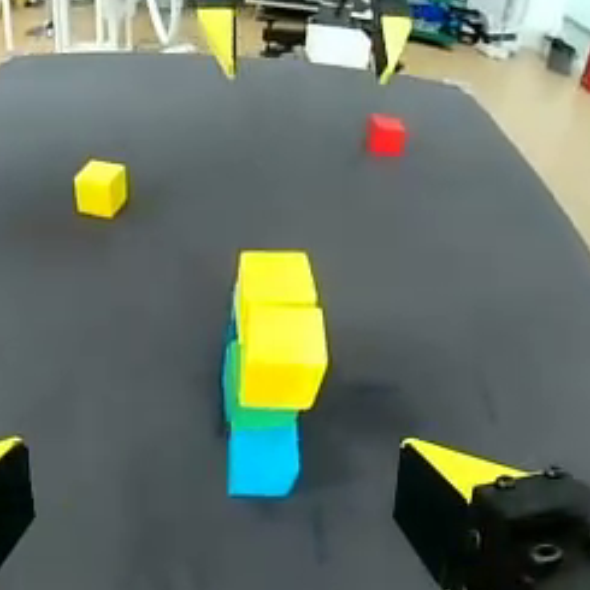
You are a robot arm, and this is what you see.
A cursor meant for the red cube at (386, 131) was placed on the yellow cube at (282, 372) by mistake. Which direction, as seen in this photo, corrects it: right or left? Right
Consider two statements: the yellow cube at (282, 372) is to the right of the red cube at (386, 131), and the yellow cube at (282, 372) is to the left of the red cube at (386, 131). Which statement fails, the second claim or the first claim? The first claim
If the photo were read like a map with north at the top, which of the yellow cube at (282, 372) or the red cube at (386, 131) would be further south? The yellow cube
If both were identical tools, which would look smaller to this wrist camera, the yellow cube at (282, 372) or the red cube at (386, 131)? The red cube
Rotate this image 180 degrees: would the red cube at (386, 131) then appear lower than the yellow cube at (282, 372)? Yes
